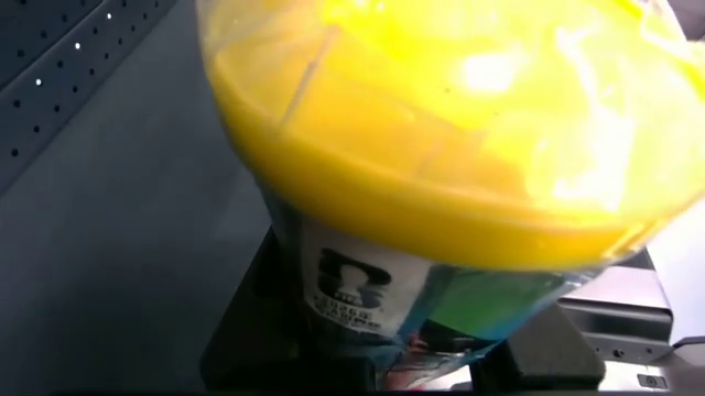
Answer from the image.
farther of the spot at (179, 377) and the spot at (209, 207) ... spot at (209, 207)
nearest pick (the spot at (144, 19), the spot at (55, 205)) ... spot at (55, 205)
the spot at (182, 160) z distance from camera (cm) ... 28
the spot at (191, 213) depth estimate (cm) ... 26
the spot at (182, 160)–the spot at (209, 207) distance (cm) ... 5
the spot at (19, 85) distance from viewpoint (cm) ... 26
